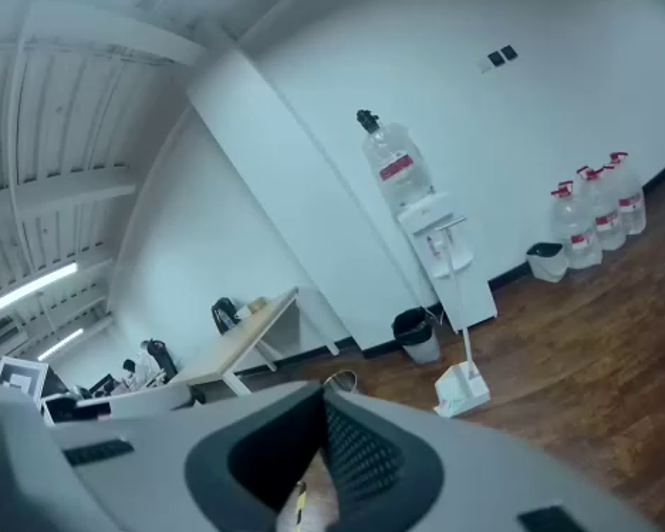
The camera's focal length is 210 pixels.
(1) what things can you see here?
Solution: a water dispenser, big water bottles with red caps, two bins, a long-handled dustpan, a wooden-topped table and some ceiling lights.
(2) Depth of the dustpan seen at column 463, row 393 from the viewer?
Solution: 0.90 meters
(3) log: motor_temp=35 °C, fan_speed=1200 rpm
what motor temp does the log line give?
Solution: the log line gives a motor temp of 35 °C.
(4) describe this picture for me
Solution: it's a tilted wide-angle view over a grey gripper of an office with white walls, a dark wood floor, a water dispenser and spare water bottles along the wall.
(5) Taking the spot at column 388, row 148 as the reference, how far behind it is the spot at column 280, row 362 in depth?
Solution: 1.27 meters
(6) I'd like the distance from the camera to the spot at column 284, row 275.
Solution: 1.87 meters
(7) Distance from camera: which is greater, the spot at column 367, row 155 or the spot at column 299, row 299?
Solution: The spot at column 299, row 299
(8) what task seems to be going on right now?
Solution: no clear task is under way, as the gripper isn't visibly handling anything and is just facing an office room.
